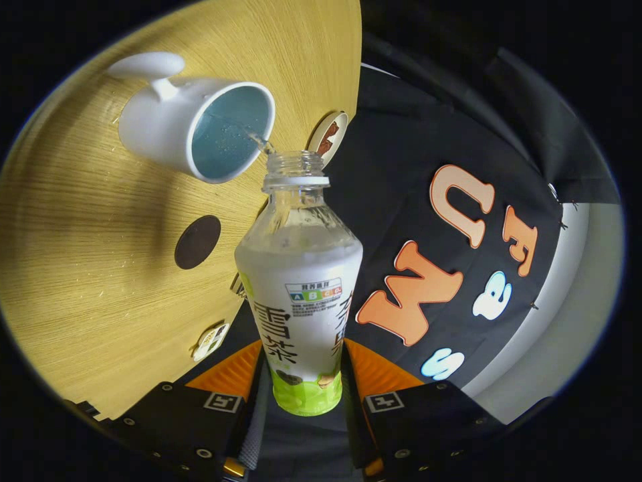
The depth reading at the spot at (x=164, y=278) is 292mm.
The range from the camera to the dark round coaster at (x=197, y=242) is 336mm.
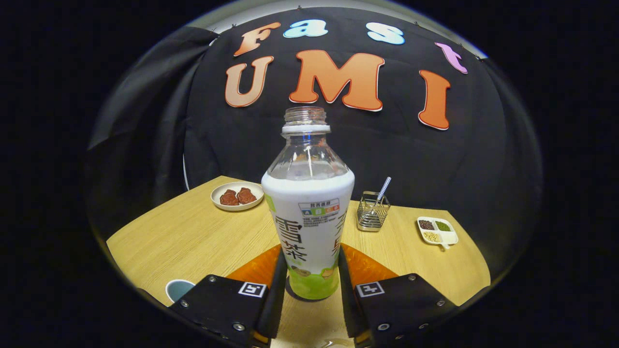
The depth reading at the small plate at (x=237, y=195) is 517mm.
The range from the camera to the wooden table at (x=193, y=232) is 311mm.
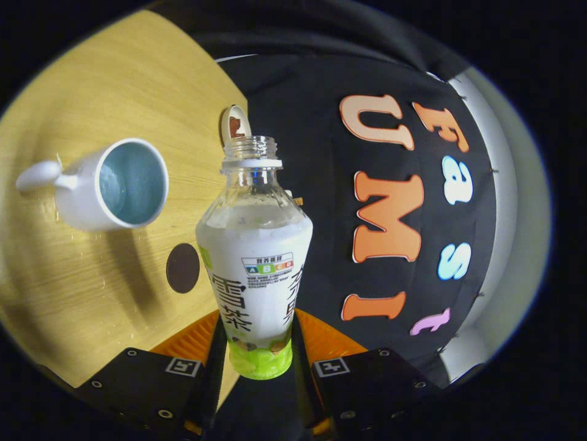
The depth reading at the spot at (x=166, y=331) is 245mm.
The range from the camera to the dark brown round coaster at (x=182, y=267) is 330mm.
